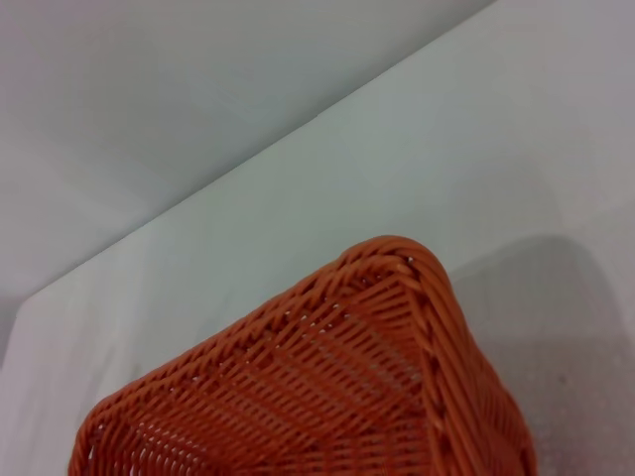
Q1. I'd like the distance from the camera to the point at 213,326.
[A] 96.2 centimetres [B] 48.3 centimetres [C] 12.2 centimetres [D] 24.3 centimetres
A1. [B] 48.3 centimetres

